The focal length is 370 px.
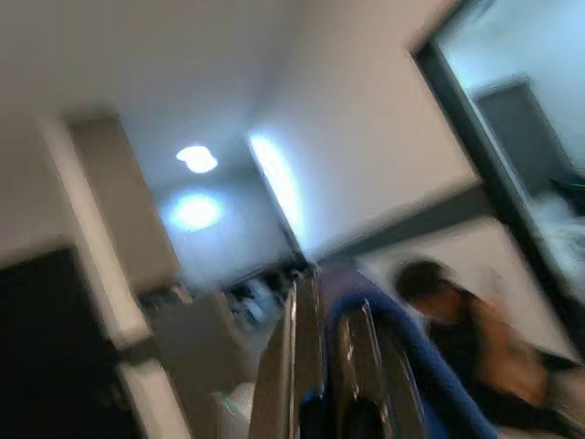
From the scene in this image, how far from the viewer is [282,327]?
7.8cm

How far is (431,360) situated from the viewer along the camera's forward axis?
0.083 m

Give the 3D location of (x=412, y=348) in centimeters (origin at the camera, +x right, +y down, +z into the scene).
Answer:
(2.6, 2.9, 8.2)

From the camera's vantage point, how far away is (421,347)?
0.274 feet

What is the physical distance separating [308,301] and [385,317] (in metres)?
0.017

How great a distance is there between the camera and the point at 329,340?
0.077m

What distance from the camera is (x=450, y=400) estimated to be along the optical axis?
0.262 feet

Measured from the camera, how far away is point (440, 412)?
8.1 cm

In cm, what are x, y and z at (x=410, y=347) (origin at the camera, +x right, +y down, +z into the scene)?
(2.6, 2.9, 8.2)

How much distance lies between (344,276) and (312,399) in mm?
31

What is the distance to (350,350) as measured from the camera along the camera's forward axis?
0.071m

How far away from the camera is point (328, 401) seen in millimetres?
67

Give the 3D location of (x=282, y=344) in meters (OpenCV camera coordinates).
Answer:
(-0.002, 0.025, 0.073)

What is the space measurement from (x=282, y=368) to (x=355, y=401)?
0.014 m

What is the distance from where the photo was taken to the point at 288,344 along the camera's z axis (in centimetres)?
7.3
